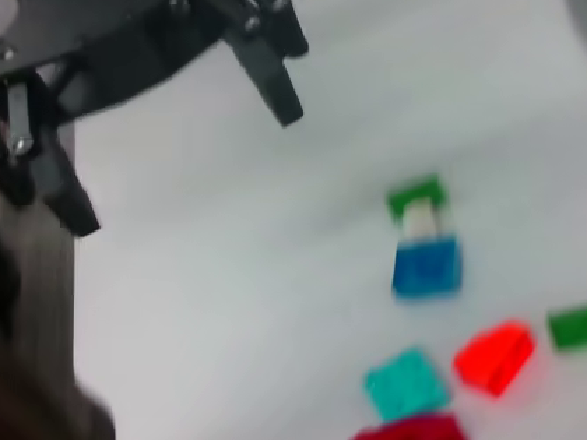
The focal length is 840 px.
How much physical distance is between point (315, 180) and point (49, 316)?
143.8cm

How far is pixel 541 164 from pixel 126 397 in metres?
0.25

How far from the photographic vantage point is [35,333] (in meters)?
1.82

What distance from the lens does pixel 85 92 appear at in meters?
0.34

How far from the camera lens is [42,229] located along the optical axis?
6.926ft

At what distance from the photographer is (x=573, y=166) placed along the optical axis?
438 mm

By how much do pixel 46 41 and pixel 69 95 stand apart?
2.2 cm

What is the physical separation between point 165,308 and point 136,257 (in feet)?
0.20

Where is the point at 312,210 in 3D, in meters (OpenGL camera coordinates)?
(0.011, 0.006, -0.507)

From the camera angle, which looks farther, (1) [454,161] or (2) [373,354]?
(1) [454,161]

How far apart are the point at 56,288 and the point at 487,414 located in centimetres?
167.1

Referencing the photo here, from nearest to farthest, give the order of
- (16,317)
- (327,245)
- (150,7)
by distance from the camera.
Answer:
(150,7), (327,245), (16,317)

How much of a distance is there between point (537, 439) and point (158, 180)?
35.2 cm

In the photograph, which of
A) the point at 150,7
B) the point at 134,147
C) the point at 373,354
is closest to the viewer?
the point at 150,7

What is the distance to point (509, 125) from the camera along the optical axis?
1.593 ft

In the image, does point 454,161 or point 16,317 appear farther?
point 16,317

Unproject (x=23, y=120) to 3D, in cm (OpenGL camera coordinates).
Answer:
(-9.8, 3.6, -31.9)

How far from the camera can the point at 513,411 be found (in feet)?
1.14

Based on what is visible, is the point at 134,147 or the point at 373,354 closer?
the point at 373,354

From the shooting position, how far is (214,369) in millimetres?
444

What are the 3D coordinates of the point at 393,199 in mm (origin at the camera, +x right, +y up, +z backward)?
(54, 11, -459)

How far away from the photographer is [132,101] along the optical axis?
2.345 ft

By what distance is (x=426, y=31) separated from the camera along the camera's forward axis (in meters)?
0.60
